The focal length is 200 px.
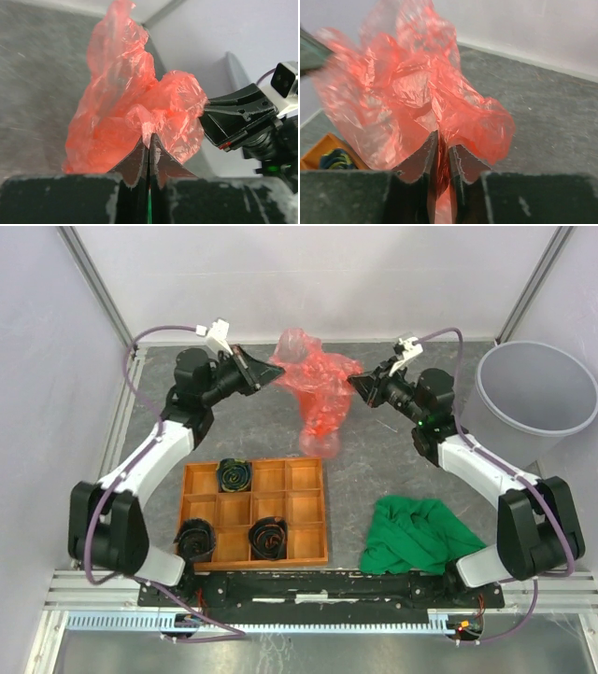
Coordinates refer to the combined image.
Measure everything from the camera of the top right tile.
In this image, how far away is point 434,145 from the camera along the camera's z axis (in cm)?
11.4

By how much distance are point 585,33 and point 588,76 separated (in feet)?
0.294

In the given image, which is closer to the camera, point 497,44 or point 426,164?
point 426,164

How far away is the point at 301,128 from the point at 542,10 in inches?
29.19

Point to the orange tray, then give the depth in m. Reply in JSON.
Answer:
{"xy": [311, 156], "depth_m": 0.478}

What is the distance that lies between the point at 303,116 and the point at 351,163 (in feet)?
1.310

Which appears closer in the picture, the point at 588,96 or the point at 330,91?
the point at 330,91

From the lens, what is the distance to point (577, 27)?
40.0 centimetres

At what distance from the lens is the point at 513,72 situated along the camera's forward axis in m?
0.505

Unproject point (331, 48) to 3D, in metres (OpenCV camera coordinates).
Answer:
(-0.124, -0.067, 0.208)

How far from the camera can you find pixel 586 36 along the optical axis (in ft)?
1.324

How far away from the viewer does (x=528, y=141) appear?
38.6 centimetres

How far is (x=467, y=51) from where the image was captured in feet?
2.012

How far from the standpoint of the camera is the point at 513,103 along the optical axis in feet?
1.472

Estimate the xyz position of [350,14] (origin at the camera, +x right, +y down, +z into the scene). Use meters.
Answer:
(-0.338, -0.331, 0.679)

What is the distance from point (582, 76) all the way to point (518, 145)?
0.214m

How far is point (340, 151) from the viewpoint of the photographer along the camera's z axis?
0.421 m

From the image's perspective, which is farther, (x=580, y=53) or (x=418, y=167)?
(x=580, y=53)
